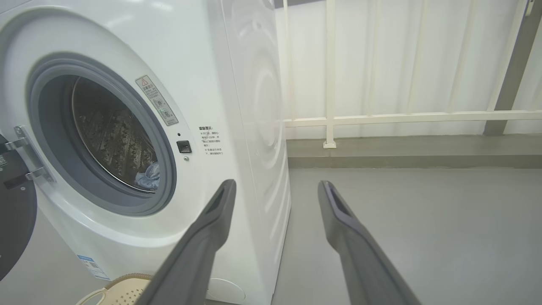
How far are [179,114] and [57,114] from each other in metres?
0.339

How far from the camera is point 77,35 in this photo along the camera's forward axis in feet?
0.960

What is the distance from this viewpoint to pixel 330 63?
1092 mm

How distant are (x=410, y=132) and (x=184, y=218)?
1.350 metres

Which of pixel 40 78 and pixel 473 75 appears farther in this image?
pixel 473 75

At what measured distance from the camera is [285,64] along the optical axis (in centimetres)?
118.5

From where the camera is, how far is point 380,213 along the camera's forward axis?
81.0 centimetres

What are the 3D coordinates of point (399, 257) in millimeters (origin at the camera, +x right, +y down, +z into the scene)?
(402, 271, 625)

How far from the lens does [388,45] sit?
3.431 feet

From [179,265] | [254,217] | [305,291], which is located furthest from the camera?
[305,291]

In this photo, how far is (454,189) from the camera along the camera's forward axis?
0.875 meters

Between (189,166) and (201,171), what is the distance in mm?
29

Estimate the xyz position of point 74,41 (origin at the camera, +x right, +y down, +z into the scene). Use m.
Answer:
(-0.295, -0.195, 0.300)

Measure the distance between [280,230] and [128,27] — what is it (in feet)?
1.937

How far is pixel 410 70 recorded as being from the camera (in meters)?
1.066

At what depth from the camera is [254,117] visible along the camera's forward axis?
405 millimetres

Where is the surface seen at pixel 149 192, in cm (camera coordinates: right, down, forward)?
(-31.4, 6.1, 54.2)

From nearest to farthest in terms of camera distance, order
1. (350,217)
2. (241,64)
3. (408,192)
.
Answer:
(350,217)
(241,64)
(408,192)

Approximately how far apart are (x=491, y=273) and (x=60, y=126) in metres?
1.149

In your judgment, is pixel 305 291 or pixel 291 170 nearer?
pixel 305 291

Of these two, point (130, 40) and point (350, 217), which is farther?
point (130, 40)

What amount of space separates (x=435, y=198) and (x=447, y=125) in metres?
0.616

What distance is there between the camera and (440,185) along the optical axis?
35.79 inches
